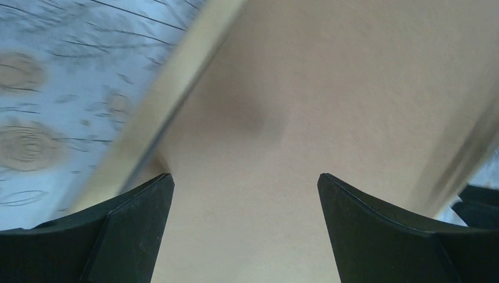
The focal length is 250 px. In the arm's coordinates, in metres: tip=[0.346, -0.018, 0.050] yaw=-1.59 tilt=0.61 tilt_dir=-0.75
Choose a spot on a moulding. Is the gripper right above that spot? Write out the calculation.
Moulding: at (165, 100)
Going straight down, the gripper lands at: (224, 149)
Offset right in the picture: about -0.036 m
Offset up in the picture: about 0.040 m
Picture right, in the arm's axes = (cos(yaw), sin(yaw)) = (cos(-1.59), sin(-1.59)) = (-0.019, -1.000)
Picture up, in the arm's axes = (-sin(yaw), cos(yaw)) = (1.000, -0.019)
Move = offset right * picture right + offset up * picture up = -0.036 * (-0.019, -1.000) + 0.040 * (1.000, -0.019) = (0.041, 0.035) m
New position = tip + move = (0.346, -0.018) + (0.041, 0.035) = (0.387, 0.017) m
Length of the move = sqrt(0.041^2 + 0.035^2) = 0.054 m
Lined up (within 0.02 m)? 0.054 >= 0.02, so no
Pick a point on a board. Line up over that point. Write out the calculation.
Board: at (329, 100)
Going straight down, the gripper lands at: (224, 149)
Offset right in the picture: about 0.090 m
Offset up in the picture: about 0.027 m
Picture right, in the arm's axes = (cos(yaw), sin(yaw)) = (cos(-1.59), sin(-1.59)) = (-0.019, -1.000)
Picture up, in the arm's axes = (-sin(yaw), cos(yaw)) = (1.000, -0.019)
Move = offset right * picture right + offset up * picture up = 0.090 * (-0.019, -1.000) + 0.027 * (1.000, -0.019) = (0.025, -0.091) m
New position = tip + move = (0.346, -0.018) + (0.025, -0.091) = (0.371, -0.109) m
Length of the move = sqrt(0.025^2 + (-0.091)^2) = 0.094 m
Lined up already (within 0.02 m)? 0.094 >= 0.02, so no
